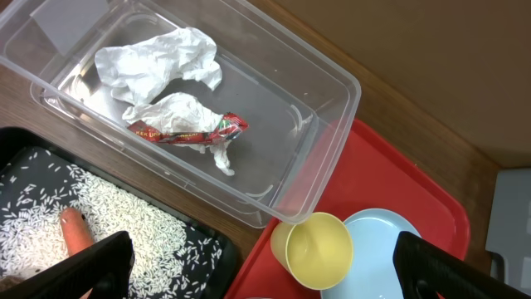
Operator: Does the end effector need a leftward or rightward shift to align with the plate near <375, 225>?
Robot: right
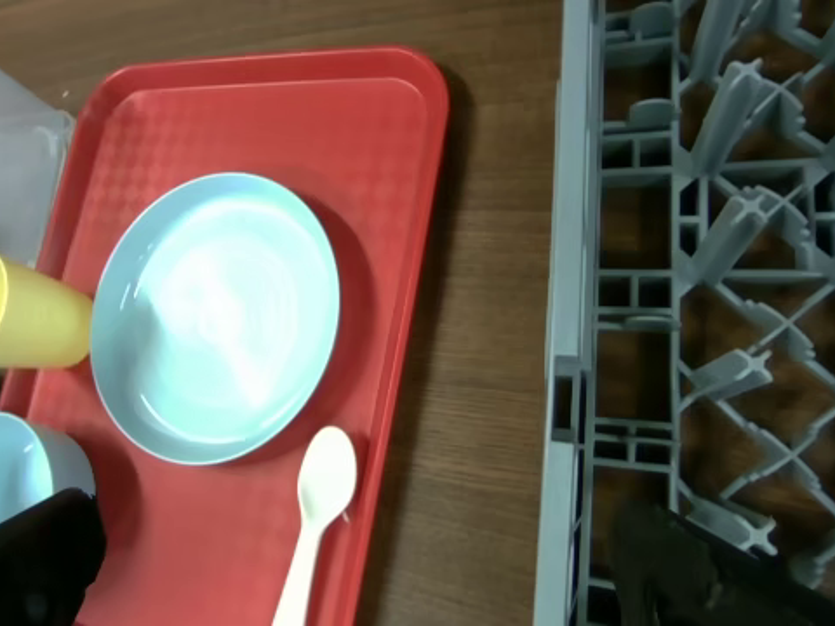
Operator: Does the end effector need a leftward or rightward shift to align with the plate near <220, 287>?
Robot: left
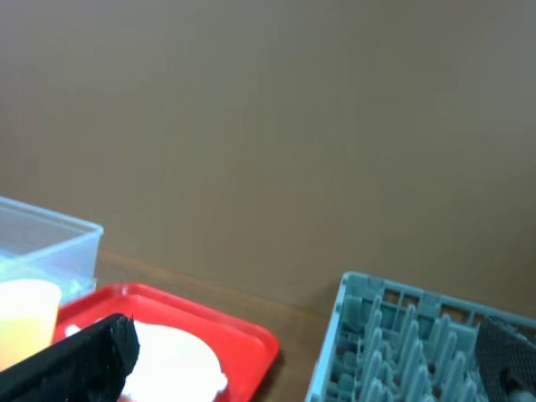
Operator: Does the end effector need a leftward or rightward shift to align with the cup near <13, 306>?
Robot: left
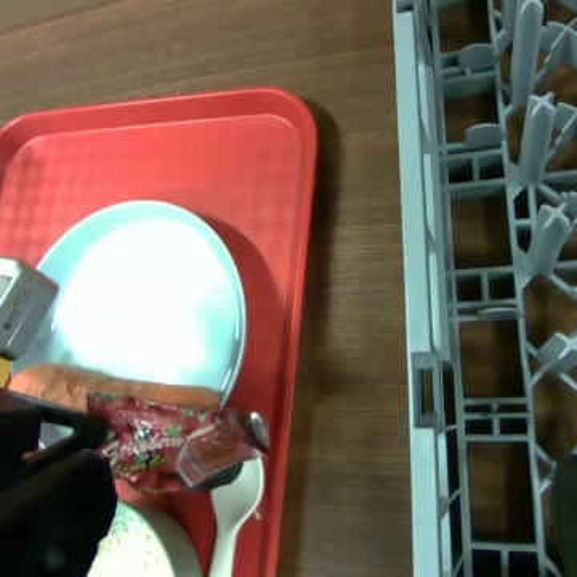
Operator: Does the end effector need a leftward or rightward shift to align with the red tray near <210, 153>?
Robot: left
